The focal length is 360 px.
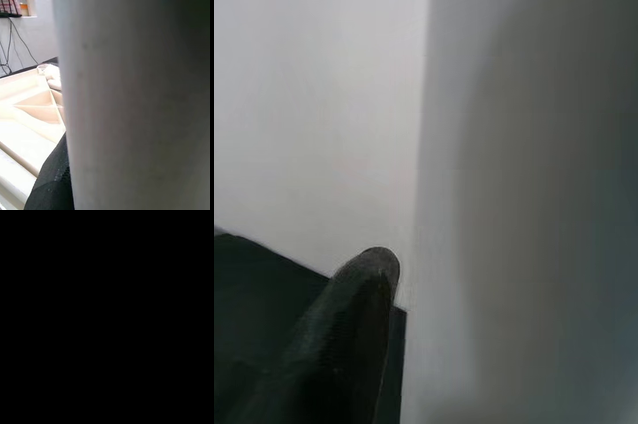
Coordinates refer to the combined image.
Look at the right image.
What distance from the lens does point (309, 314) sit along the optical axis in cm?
7.1

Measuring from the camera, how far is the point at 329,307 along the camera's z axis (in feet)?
0.234

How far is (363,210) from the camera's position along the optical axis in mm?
456

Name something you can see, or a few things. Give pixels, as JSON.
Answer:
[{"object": "leg", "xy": [560, 222]}]

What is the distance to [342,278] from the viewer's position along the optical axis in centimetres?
8.0
